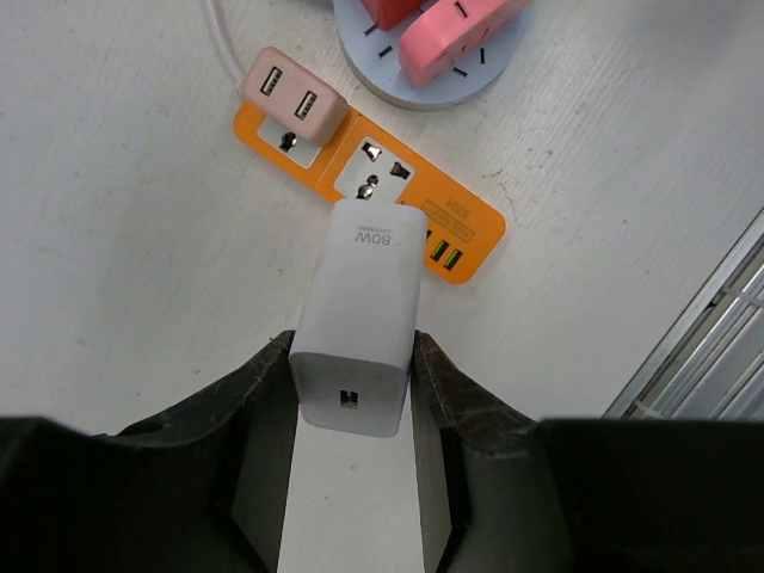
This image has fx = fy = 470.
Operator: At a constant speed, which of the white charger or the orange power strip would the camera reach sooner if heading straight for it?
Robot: the white charger
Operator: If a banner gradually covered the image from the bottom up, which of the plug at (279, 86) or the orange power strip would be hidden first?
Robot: the orange power strip
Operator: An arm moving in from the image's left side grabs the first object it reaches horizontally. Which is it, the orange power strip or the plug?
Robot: the plug
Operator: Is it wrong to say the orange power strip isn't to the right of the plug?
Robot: yes
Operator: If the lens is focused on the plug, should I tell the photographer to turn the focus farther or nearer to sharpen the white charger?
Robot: nearer
